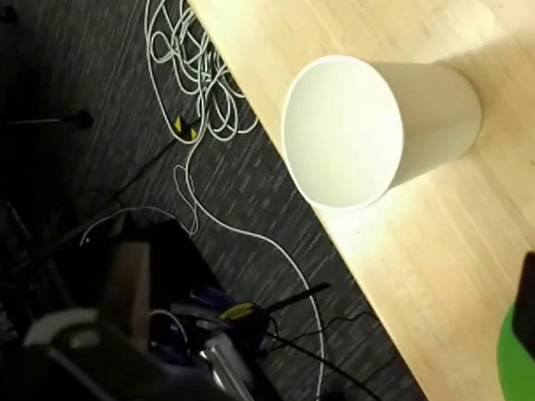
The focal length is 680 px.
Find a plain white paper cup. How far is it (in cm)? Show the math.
Location: (381, 120)
Endpoints: (283, 126), (472, 144)
Size in the image = √((472 − 283)² + (144 − 126)²) = 190 px
Real size ≈ 10.4 cm
Distance = focal length × real size ÷ size in the image = 680 × 10.4 ÷ 190 = 37.2 cm
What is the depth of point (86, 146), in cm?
282.9
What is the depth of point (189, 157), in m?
2.306
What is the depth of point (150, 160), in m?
2.494
